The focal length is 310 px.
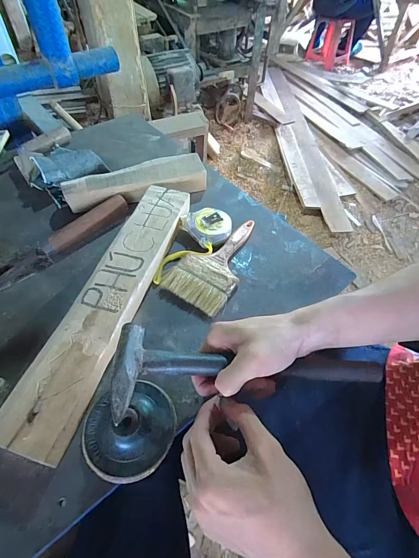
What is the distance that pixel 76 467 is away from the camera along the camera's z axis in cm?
31.6

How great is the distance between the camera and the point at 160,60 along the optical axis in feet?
4.241

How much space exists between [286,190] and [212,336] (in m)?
1.644

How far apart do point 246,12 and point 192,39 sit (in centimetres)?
34.1

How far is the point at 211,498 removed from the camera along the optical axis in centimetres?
23.6

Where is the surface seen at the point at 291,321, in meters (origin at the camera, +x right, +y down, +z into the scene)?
(0.081, 0.041, 0.312)

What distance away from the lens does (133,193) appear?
1.731 feet

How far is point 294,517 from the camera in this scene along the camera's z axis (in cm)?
23.0

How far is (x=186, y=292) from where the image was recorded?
16.62 inches

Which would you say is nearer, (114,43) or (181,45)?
(114,43)

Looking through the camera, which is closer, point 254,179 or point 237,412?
point 237,412

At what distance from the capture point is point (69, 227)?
46.8 cm

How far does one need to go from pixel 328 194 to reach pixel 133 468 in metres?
1.723

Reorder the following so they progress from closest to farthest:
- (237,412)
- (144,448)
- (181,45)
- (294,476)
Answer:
(294,476), (237,412), (144,448), (181,45)

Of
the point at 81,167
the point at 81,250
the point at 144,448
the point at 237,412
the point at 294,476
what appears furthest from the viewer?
the point at 81,167

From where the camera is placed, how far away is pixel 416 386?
13.84 inches

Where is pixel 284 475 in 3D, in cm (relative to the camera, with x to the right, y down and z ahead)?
(5.7, 14.9, 24.8)

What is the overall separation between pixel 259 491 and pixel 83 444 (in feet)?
0.585

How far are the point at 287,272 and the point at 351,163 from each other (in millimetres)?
1785

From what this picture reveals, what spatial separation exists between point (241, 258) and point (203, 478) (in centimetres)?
30.0

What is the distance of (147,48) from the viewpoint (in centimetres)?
149.2

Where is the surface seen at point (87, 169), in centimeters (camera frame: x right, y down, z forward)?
(-22.0, -19.8, 55.1)

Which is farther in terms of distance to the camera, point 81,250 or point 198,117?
point 198,117
